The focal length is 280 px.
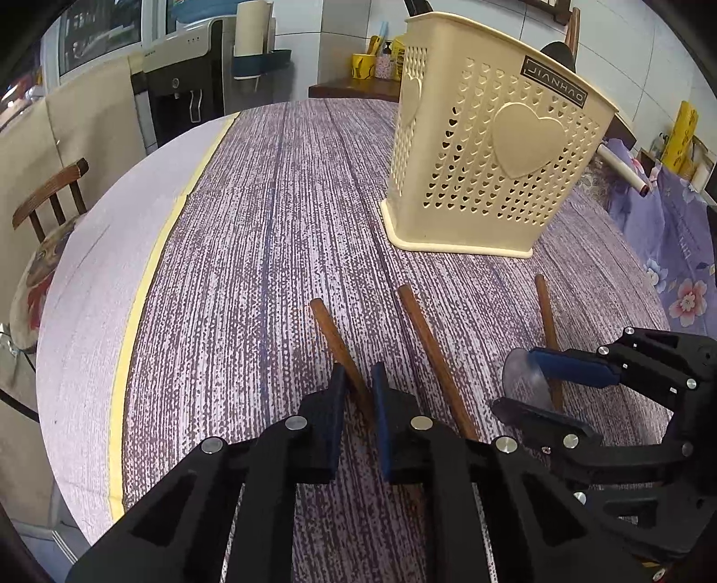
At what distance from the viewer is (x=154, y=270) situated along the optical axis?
15.6 centimetres

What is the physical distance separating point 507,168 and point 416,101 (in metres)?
0.07

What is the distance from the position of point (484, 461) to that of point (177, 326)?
0.16 meters

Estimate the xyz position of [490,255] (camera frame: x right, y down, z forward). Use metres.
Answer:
(0.104, -0.036, 0.199)

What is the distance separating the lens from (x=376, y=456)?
0.357ft

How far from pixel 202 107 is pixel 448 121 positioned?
75.2cm

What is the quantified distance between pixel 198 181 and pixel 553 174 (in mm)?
311

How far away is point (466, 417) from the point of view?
0.381 feet

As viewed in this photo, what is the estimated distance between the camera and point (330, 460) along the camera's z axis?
0.220 feet

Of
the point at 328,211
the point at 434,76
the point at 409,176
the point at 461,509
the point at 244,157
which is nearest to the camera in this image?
the point at 461,509

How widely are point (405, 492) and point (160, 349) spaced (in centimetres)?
14.6

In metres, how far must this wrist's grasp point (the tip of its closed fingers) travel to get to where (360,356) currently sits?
0.01

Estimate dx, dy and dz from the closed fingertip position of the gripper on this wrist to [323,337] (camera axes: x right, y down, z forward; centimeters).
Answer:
(-1.8, -1.6, 1.2)

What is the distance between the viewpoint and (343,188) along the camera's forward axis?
0.23 metres

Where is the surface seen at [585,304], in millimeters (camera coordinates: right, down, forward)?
(199, 3, 181)

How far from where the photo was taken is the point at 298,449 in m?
0.07

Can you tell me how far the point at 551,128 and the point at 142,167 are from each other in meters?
0.44

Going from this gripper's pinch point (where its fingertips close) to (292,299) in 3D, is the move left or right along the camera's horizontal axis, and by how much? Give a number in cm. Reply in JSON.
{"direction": "left", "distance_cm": 3.8}

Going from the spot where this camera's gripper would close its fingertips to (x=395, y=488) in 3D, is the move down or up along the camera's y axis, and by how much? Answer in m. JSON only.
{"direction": "down", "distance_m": 0.047}

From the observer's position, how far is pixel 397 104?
0.48 meters

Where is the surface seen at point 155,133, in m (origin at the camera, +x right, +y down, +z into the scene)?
(-0.667, -0.549, 0.584)

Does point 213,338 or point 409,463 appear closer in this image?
point 409,463

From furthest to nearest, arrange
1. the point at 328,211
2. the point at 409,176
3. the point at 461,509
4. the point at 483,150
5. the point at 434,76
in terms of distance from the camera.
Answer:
the point at 328,211
the point at 409,176
the point at 483,150
the point at 434,76
the point at 461,509

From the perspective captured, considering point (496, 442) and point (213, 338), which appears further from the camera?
point (213, 338)

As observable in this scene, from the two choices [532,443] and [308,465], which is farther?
[532,443]

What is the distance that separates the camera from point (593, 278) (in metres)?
0.20

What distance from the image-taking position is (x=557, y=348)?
0.487 ft
